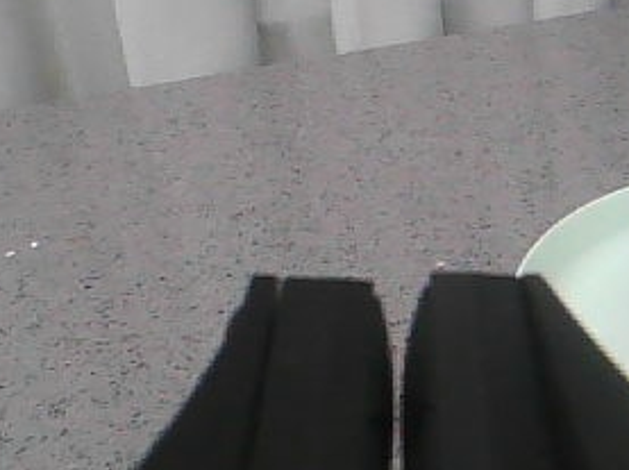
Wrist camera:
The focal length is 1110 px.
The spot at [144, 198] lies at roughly 582 millimeters from the camera.
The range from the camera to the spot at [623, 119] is 570 millimeters.
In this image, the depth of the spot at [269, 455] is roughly 86 millimeters.
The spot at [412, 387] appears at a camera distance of 102 millimeters.
